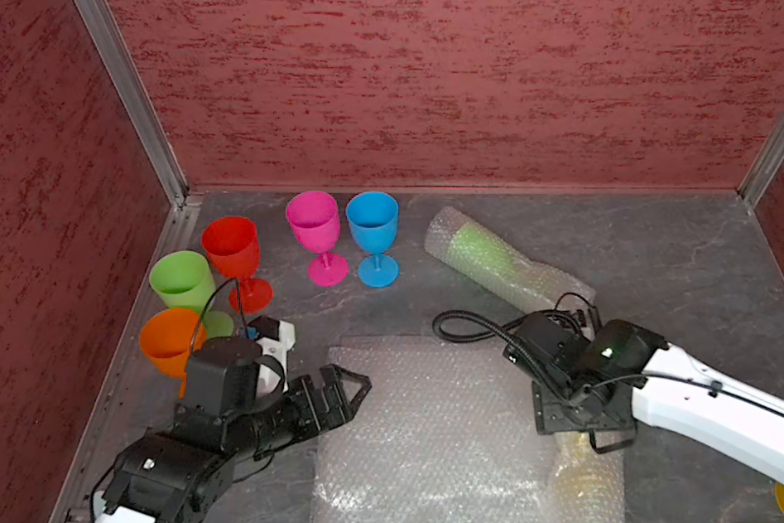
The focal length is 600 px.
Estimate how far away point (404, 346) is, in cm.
97.9
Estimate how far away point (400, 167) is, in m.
1.225
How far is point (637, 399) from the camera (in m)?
0.531
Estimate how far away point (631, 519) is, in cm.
83.7
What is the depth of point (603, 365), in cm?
54.8
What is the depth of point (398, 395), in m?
0.921
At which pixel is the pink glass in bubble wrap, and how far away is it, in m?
(315, 219), 0.991 m
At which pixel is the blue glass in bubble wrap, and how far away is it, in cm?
(373, 215), 99.7 cm
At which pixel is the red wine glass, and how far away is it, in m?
(232, 249), 0.926 m
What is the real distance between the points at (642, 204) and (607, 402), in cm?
75.5
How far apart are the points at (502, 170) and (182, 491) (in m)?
0.879
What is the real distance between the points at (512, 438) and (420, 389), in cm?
15.6
